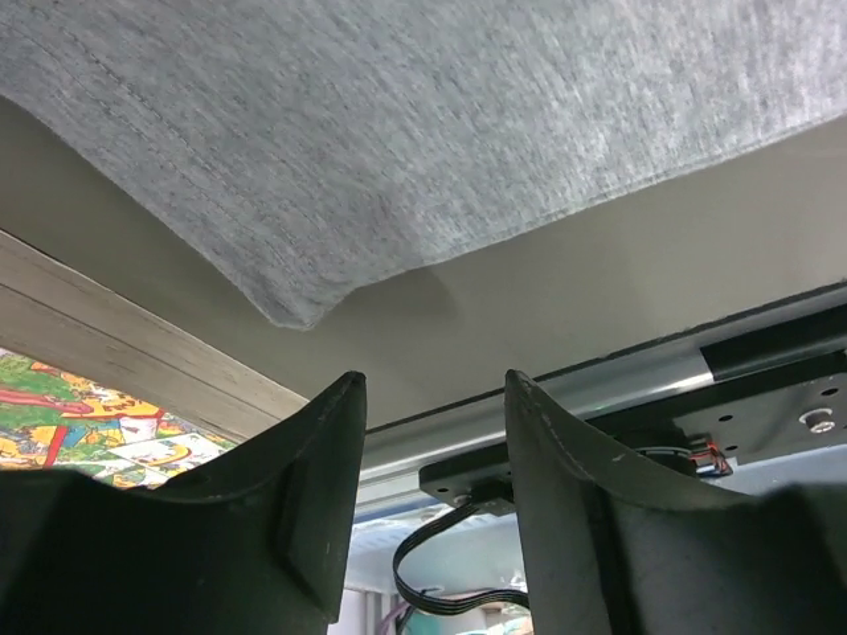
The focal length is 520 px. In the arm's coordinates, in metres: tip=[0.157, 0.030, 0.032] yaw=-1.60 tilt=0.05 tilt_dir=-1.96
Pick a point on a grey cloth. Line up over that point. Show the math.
Grey cloth: at (334, 146)
Where the gripper would land: (429, 314)
Error right in the image ≈ -0.021 m
Error up in the image ≈ 0.064 m
Image right, in the arm's axes = (cos(yaw), sin(yaw)) = (cos(-1.60), sin(-1.60)) = (-0.029, -1.000)
Image up, in the arm's axes = (-sin(yaw), cos(yaw)) = (1.000, -0.029)
Move = error right × image right + error up × image up = -0.021 × (-0.029, -1.000) + 0.064 × (1.000, -0.029) = (0.065, 0.019) m
Target = tip + move = (0.157, 0.030) + (0.065, 0.019) = (0.222, 0.049) m
Length of the move = √(0.065² + 0.019²) = 0.068 m
Lined up to begin with (within 0.02 m)? 0.068 ≥ 0.02, so no
